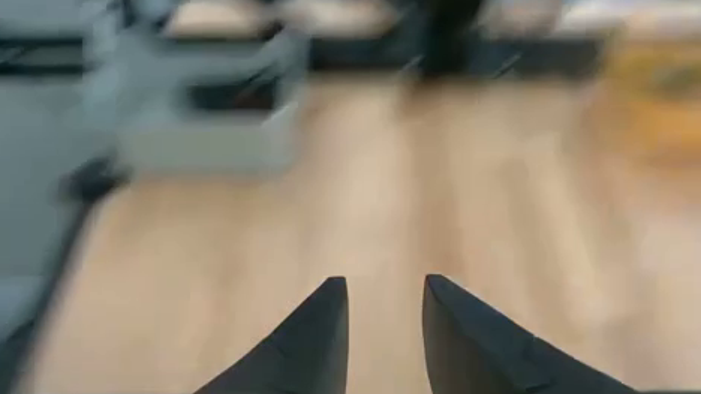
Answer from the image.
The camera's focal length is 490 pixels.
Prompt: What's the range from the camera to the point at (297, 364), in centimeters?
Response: 6.4

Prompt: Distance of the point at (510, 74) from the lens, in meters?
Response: 0.567

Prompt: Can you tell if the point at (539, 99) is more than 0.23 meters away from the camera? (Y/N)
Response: Y

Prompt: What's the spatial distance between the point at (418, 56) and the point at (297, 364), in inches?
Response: 21.6

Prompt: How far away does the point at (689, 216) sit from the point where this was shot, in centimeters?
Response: 44.9

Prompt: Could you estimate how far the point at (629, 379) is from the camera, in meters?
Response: 0.355

